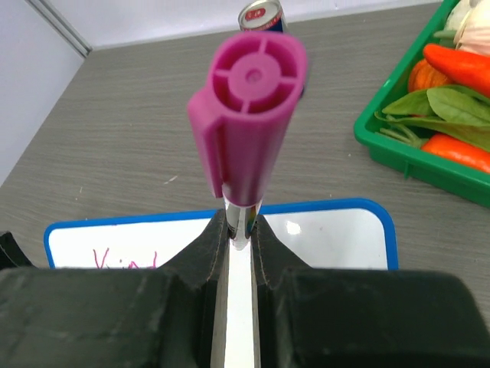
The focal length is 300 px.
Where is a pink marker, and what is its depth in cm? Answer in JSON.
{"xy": [240, 114], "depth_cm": 4.5}
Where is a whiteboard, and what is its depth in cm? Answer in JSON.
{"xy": [334, 233], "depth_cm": 19.3}
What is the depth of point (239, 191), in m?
0.071
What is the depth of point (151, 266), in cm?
24.4
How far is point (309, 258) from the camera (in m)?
0.200
